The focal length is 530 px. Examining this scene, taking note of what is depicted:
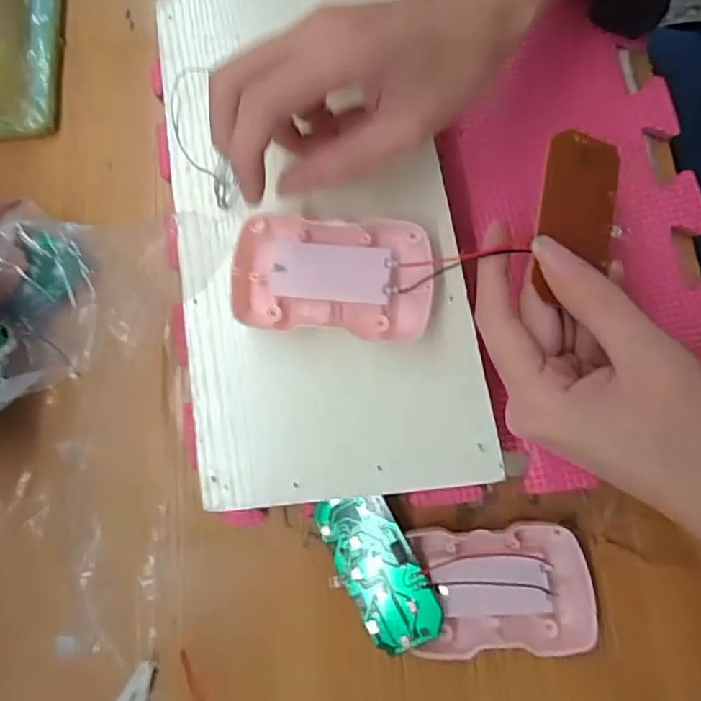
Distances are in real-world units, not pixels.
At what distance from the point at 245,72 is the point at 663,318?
25.0cm

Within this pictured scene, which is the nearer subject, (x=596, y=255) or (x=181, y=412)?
(x=596, y=255)

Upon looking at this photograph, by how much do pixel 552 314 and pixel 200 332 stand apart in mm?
156

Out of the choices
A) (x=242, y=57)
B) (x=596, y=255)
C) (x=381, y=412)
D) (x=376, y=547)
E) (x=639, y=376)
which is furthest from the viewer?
(x=376, y=547)

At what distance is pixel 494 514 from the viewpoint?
308 millimetres

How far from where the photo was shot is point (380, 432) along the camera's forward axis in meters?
0.257

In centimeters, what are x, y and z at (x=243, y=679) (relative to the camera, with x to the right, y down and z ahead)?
(-6.5, 18.0, 33.9)

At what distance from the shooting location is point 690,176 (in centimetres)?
29.8

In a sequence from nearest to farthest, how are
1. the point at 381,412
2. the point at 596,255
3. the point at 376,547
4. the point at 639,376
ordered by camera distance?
the point at 639,376, the point at 596,255, the point at 381,412, the point at 376,547

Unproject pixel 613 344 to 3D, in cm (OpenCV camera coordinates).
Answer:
(9.2, -0.6, 21.0)

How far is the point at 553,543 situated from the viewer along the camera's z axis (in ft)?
0.962

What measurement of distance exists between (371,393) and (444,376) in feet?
0.110

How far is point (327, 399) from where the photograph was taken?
258 millimetres

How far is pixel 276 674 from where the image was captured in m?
0.346

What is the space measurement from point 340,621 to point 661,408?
0.249 meters

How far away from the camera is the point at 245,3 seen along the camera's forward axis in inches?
10.04

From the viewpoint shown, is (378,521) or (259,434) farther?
(378,521)

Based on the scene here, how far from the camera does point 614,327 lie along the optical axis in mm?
209

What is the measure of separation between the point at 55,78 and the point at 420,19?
9.83 inches

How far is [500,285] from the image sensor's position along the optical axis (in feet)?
0.724

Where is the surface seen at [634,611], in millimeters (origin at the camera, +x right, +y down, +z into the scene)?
(133, 120, 313)

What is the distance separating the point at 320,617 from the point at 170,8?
37.7cm

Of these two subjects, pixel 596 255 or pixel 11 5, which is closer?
pixel 596 255
